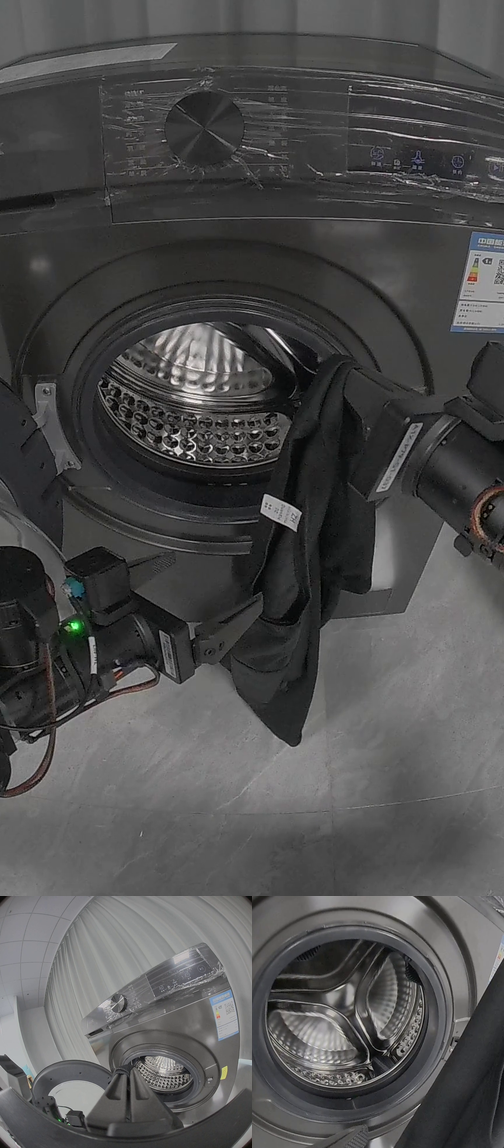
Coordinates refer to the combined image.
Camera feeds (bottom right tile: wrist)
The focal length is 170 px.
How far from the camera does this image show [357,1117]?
32.1 centimetres

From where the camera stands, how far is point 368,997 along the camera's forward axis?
22.22 inches

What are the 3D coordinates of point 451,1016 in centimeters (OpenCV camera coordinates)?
(14.0, -1.3, 31.4)

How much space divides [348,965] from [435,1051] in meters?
0.351

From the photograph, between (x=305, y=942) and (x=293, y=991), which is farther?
(x=293, y=991)

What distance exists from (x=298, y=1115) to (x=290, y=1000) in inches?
12.88

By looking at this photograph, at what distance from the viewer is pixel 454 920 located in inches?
9.42

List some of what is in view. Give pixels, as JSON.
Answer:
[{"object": "garment", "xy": [485, 1085]}]

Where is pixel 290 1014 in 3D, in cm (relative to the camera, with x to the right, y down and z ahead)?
(-25.9, -2.4, 52.1)

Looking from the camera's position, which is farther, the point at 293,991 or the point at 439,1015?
the point at 293,991

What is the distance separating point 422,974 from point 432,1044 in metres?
0.140

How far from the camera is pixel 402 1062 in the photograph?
396mm

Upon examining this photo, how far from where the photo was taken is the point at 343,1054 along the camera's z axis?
0.583 m

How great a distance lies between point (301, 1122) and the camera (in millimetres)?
289

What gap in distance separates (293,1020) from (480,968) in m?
0.509

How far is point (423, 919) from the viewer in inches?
9.24

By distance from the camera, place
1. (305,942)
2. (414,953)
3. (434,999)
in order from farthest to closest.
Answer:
(434,999)
(414,953)
(305,942)

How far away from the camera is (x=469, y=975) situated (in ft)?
0.944
